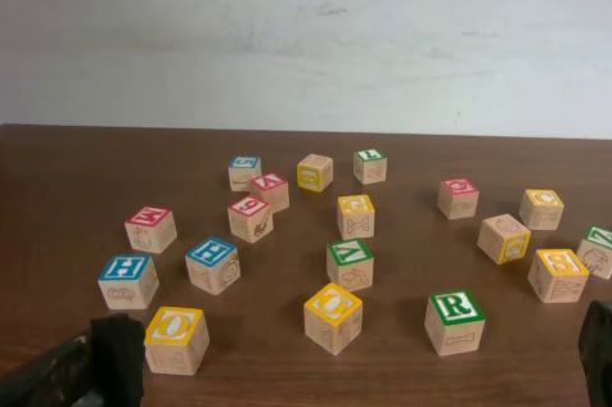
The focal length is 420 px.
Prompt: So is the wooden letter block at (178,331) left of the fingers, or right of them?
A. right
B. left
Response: B.

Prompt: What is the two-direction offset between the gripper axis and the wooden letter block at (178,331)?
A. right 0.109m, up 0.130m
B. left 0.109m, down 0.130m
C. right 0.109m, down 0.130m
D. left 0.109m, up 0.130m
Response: B.

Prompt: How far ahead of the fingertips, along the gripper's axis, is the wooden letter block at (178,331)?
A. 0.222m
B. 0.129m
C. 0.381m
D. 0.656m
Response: B.

